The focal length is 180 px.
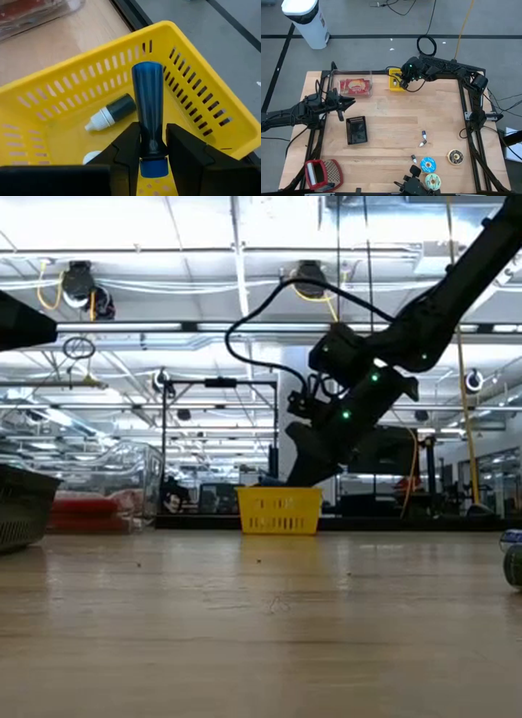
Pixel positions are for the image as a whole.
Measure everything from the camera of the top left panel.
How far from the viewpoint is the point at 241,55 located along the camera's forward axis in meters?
1.096

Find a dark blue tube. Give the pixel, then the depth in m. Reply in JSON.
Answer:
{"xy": [149, 111], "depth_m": 0.095}

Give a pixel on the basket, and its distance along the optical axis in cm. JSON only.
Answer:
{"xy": [205, 109], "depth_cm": 13.4}

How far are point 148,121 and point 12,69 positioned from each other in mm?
175

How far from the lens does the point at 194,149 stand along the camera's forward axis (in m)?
0.069

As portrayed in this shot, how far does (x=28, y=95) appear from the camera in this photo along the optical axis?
0.128 m

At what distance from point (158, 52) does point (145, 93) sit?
0.237 ft

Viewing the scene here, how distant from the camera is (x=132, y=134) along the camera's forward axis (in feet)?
0.281

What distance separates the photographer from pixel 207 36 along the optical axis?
116.4 cm

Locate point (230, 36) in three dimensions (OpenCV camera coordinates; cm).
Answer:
(67.6, -41.4, 116.3)

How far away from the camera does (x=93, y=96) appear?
0.537 feet

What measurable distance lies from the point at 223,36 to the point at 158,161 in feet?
4.319

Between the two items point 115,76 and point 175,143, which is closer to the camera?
point 175,143

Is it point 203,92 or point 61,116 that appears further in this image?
point 61,116

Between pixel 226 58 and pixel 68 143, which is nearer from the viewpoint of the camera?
pixel 68 143

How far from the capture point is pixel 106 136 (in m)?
0.156

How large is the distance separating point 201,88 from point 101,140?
94 mm

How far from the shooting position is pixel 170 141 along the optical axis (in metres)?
0.090

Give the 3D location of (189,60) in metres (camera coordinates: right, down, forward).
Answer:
(0.045, -0.028, 0.132)
